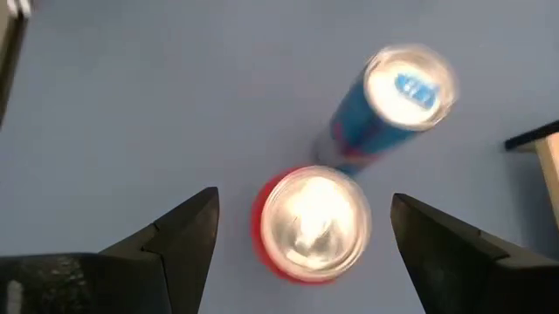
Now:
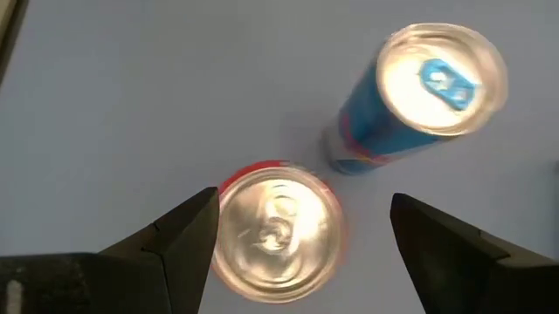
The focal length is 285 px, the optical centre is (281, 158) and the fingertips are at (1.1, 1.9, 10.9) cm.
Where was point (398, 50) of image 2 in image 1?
[378, 67]
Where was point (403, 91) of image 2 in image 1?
[386, 98]
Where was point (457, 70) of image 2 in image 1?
[422, 79]
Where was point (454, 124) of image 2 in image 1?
[425, 120]
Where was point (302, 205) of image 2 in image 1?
[332, 197]
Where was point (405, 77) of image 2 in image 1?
[385, 87]
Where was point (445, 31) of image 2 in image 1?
[410, 51]
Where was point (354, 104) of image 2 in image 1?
[344, 112]
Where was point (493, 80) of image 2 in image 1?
[449, 84]
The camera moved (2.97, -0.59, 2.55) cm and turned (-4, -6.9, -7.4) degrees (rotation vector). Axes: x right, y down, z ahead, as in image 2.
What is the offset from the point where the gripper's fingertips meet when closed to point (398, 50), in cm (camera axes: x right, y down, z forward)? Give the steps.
Match in image 1: (378, 67)
Lens distortion: small
With the camera's turn undone = (378, 67) rotated by (4, 6.9, 7.4) degrees = (434, 56)
Parallax in x = 434 − 398 = 36 px
Pixels from centre = 434 − 281 = 153 px
Depth = (focal length × move right − pixels from centre × move ahead) ÷ parallax = (285 × 2.97 − 153 × 2.55) ÷ 36 = (846.45 − 390.15) ÷ 36 = 456.3 ÷ 36 = 12.7 cm
Right of the camera = (x − centre x) × depth ÷ focal length = (398 − 281) × 12.7 ÷ 285 = 5.2 cm
Down from the camera = (y − centre y) × depth ÷ focal length = (50 − 158) × 12.7 ÷ 285 = -4.8 cm
From the fingertips = (right, down, depth) − fingertips = (5.2, -4.8, 12.7) − (1.1, 1.9, 10.9) = (4.1, -6.7, 1.8) cm
Would the fingertips close on that exact spot? no
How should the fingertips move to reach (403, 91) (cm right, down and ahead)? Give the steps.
Match in image 1: (386, 98)
Lens distortion: small
With the camera's turn undone = (386, 98) rotated by (4, 6.9, 7.4) degrees = (438, 90)
Parallax in x = 438 − 403 = 35 px
Pixels from centre = 438 − 281 = 157 px
Depth = (focal length × move right − pixels from centre × move ahead) ÷ parallax = (285 × 2.97 − 157 × 2.55) ÷ 35 = (846.45 − 400.35) ÷ 35 = 446.1 ÷ 35 = 12.7 cm
Right of the camera = (x − centre x) × depth ÷ focal length = (403 − 281) × 12.7 ÷ 285 = 5.4 cm
Down from the camera = (y − centre y) × depth ÷ focal length = (91 − 158) × 12.7 ÷ 285 = -3.0 cm
From the fingertips = (right, down, depth) − fingertips = (5.4, -3.0, 12.7) − (1.1, 1.9, 10.9) = (4.3, -4.9, 1.8) cm
Would the fingertips close on that exact spot? no
